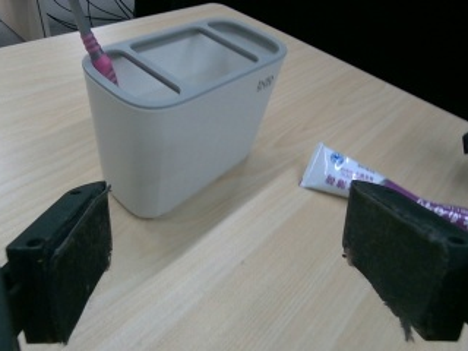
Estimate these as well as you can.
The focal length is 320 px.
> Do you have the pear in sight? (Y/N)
N
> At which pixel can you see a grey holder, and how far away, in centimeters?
(186, 110), 18.7 centimetres
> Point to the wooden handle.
not visible
